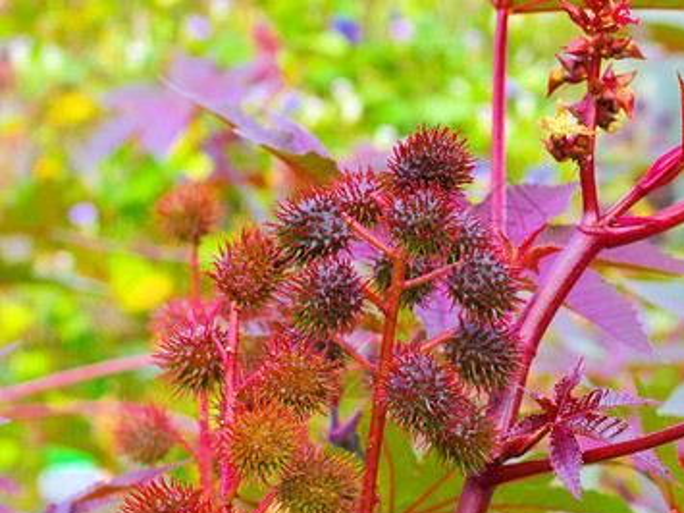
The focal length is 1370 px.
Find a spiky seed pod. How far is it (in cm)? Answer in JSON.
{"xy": [430, 161], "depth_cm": 43.3}
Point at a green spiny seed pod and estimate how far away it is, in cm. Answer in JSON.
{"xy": [295, 375], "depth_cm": 41.9}
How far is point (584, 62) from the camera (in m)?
0.438
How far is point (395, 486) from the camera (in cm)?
52.8
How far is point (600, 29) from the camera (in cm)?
43.6
